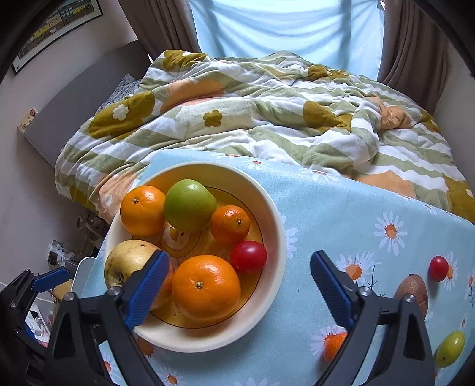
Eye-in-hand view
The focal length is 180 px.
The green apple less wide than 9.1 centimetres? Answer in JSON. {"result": true}
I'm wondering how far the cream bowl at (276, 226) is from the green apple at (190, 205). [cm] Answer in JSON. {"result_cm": 7.8}
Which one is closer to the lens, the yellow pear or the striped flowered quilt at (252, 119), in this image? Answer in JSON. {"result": "yellow pear"}
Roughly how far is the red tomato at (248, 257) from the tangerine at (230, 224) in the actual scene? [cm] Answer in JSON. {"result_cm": 3.2}
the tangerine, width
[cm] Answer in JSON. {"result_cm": 3.7}
